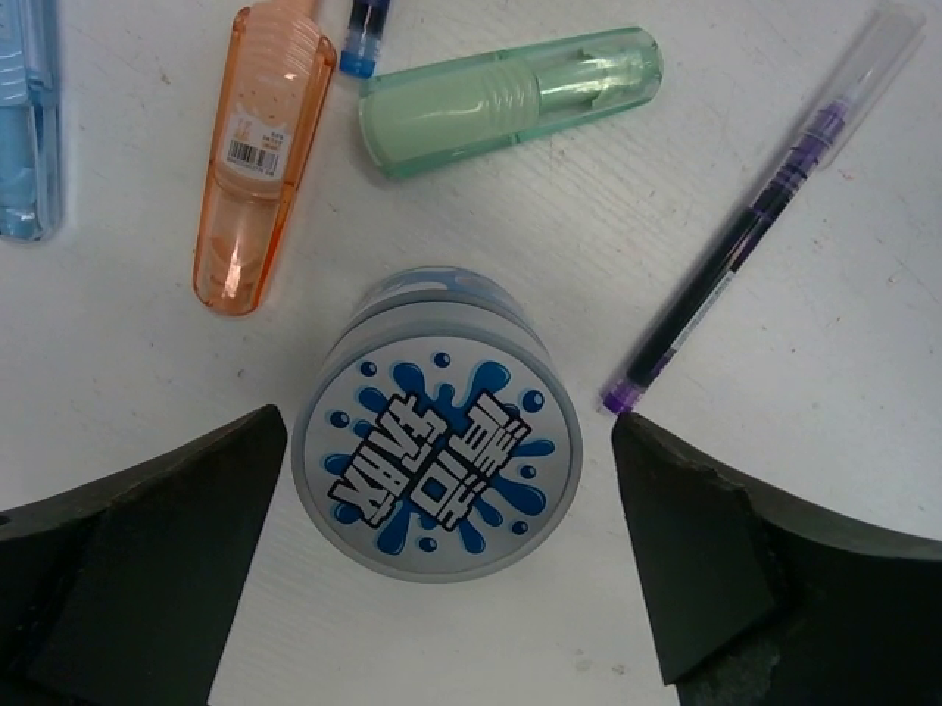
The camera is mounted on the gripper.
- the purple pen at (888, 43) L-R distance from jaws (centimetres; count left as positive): -12.8
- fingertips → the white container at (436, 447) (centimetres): 2.4
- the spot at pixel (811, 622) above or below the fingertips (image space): below
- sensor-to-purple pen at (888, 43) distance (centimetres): 16.8
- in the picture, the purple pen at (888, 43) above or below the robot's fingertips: above
